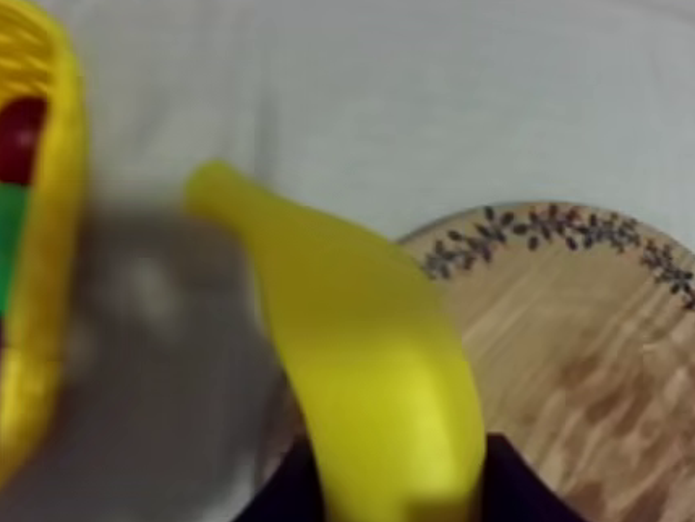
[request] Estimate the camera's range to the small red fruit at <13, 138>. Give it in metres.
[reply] 0.302
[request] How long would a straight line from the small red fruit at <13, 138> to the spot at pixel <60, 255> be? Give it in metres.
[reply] 0.099
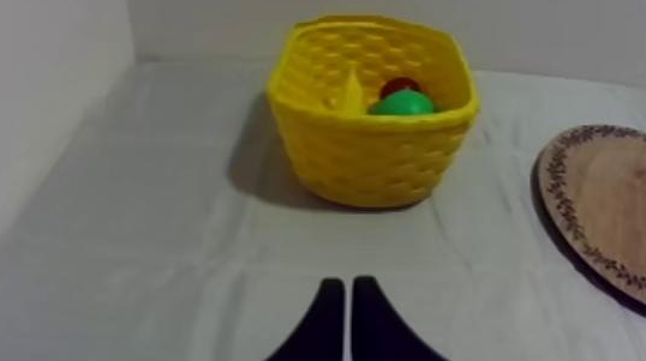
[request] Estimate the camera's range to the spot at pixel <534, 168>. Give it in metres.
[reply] 0.496
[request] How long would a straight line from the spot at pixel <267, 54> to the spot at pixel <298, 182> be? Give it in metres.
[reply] 0.307
